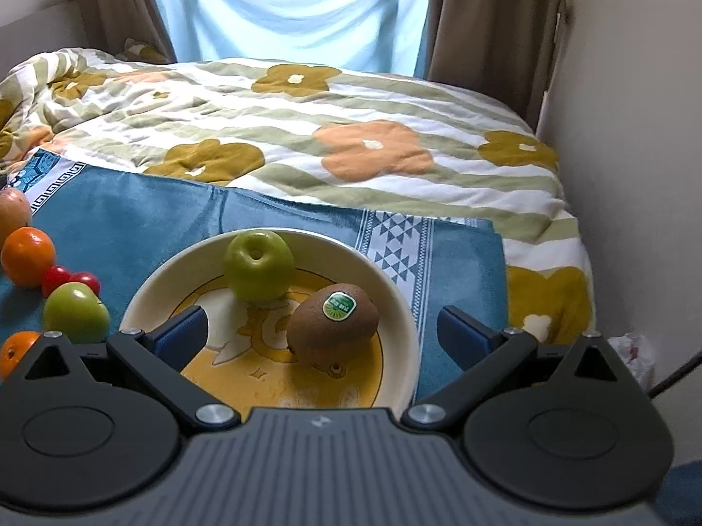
(1) How wide must the gripper open to fit around the green apple near (259, 268) (cm)? Leave out the unit.
Solution: 5.3
(2) How broad is the kiwi (cm)? Leave out the unit.
Solution: 6.3
(3) Report the depth value at the green apple near (259, 268). I need it in cm. Leave out the unit.
Solution: 25.1
(4) Find the distance between the kiwi and the camera. I need it in cm. Leave out the unit.
Solution: 22.3
